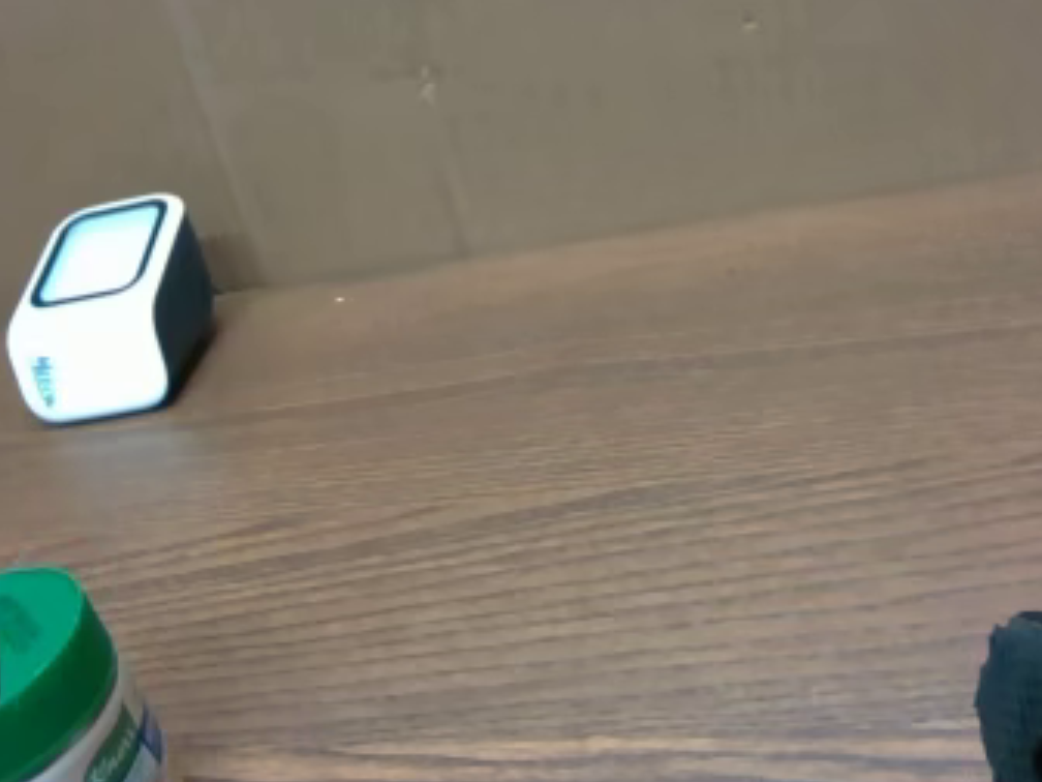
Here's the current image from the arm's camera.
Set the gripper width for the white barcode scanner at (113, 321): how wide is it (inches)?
Approx. 4.6 inches.
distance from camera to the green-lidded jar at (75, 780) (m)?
Approx. 0.264 metres.
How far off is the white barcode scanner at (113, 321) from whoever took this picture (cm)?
Approx. 55.0 centimetres.
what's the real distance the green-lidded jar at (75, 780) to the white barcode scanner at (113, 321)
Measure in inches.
Approx. 12.7 inches.
